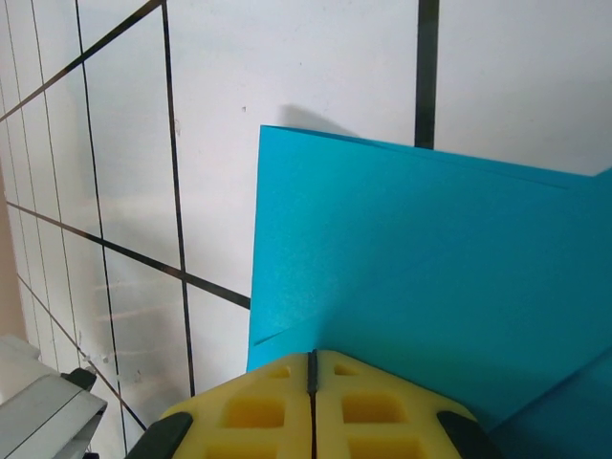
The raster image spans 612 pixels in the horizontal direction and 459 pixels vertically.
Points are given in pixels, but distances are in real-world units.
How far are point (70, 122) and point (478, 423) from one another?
0.26m

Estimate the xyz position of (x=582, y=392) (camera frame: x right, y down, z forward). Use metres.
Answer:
(0.040, 0.023, 0.054)

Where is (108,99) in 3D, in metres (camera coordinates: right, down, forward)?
(-0.095, -0.064, 0.180)

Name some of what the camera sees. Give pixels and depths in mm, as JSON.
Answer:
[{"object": "teal sheet", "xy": [429, 287], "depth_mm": 68}]

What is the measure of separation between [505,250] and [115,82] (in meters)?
0.18

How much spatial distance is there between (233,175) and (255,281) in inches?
1.28

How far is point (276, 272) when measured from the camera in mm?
99

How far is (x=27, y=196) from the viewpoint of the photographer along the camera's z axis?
381mm

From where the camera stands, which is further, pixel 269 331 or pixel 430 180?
pixel 269 331

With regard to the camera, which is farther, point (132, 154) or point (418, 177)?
point (132, 154)

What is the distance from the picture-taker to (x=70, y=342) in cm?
32.4

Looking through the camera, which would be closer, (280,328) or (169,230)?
(280,328)

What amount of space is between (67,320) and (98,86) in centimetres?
22.1

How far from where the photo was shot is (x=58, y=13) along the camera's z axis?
21.9cm

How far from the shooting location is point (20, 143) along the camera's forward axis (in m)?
0.37

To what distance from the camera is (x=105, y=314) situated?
233 mm

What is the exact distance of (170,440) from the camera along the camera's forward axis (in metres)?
0.06

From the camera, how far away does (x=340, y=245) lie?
3.23 inches
